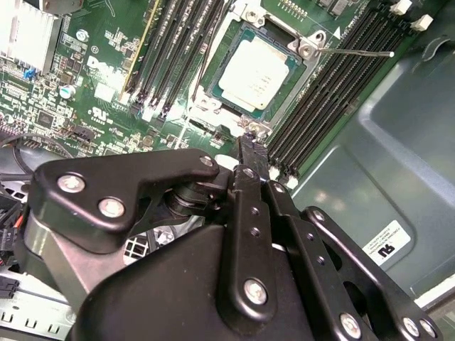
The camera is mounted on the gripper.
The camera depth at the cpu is 20.5 centimeters.
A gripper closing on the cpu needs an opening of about 4.3 centimeters.
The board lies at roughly 22.2 centimeters from the camera.
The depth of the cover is 21.9 centimeters.
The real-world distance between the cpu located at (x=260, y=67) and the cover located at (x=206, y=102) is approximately 4.8 centimeters.
